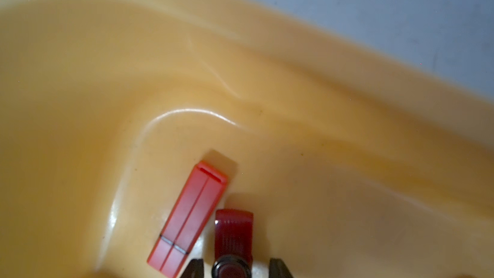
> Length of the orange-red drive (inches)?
2.2 inches
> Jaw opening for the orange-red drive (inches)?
0.6 inches
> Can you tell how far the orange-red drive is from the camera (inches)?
3.7 inches
